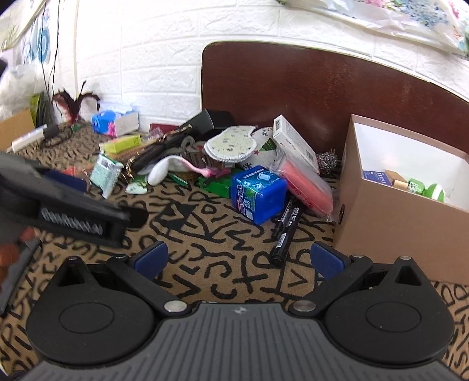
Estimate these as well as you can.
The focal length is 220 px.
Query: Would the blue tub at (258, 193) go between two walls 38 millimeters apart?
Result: no
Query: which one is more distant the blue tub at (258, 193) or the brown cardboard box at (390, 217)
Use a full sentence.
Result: Of the blue tub at (258, 193) and the brown cardboard box at (390, 217), the one sitting further away is the blue tub.
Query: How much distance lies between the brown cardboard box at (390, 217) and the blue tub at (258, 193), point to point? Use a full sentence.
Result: In the real scene, the brown cardboard box at (390, 217) and the blue tub at (258, 193) are separated by 15.4 centimeters, point to point.
